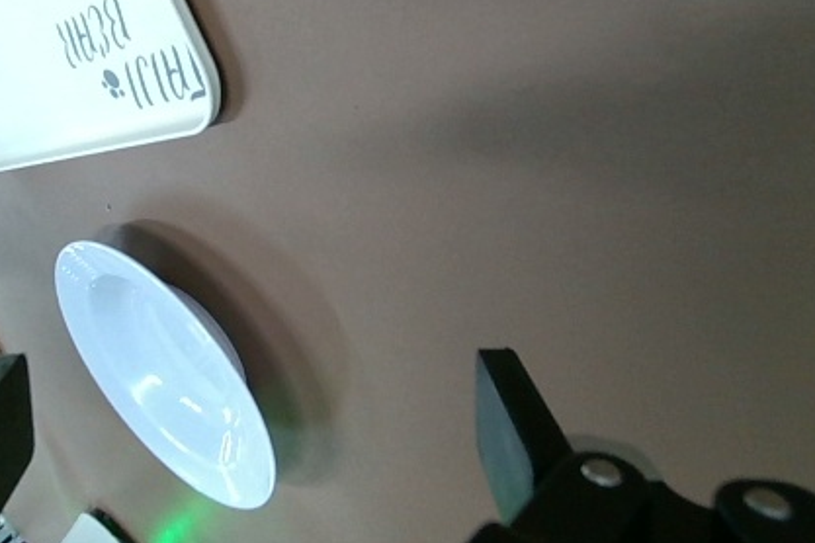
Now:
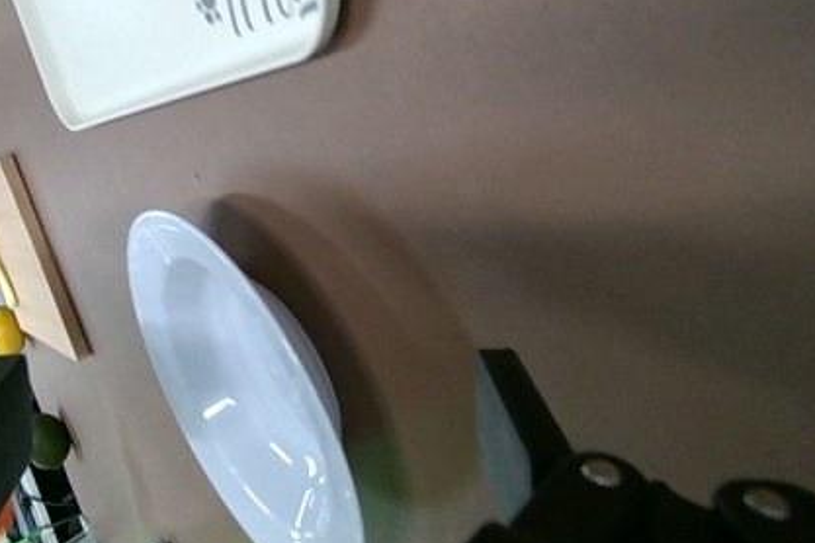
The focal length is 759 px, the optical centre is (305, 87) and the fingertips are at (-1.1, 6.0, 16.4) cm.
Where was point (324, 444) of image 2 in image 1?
[236, 396]
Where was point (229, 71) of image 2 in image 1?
[134, 136]
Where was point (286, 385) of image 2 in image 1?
[201, 359]
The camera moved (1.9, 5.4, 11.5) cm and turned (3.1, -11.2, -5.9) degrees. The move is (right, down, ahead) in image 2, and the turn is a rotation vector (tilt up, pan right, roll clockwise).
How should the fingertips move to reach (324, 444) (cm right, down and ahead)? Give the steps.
Same point in image 1: (236, 396)
Lens distortion: small, but the shift is too small to rely on once the turn is undone
Estimated depth ≈ 33.3 cm
Right of the camera = (x - centre x) · depth / focal length = (324 - 305) · 33.3 / 759 = 0.8 cm
Down from the camera = (y - centre y) · depth / focal length = (444 - 87) · 33.3 / 759 = 15.7 cm
From the fingertips = (right, down, depth) - fingertips = (0.8, 15.7, 33.3) - (-1.1, 6.0, 16.4) = (1.9, 9.7, 16.9) cm
Between the fingers? no
